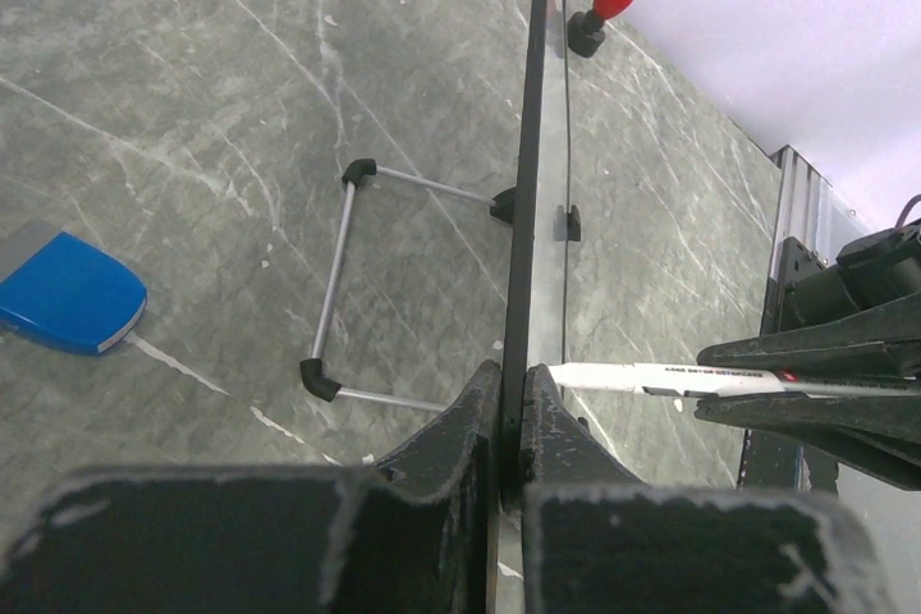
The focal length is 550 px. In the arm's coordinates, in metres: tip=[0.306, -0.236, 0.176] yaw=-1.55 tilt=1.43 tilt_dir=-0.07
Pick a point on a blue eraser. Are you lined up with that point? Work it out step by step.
Blue eraser: pixel (73, 294)
Going straight down, the gripper lands at: (352, 487)
Offset right in the picture ≈ -0.134 m
Offset up in the picture ≈ 0.059 m
Picture right, in the arm's axes = (cos(yaw), sin(yaw)) = (cos(-1.55), sin(-1.55)) = (0.021, -1.000)
Picture up, in the arm's axes = (-sin(yaw), cos(yaw)) = (1.000, 0.021)
Move = offset right × picture right + offset up × picture up = -0.134 × (0.021, -1.000) + 0.059 × (1.000, 0.021) = (0.056, 0.135) m
Target = tip + move = (0.306, -0.236) + (0.056, 0.135) = (0.362, -0.101) m
Length of the move = √(0.056² + 0.135²) = 0.146 m
Lined up (within 0.02 m)? 0.146 ≥ 0.02, so no
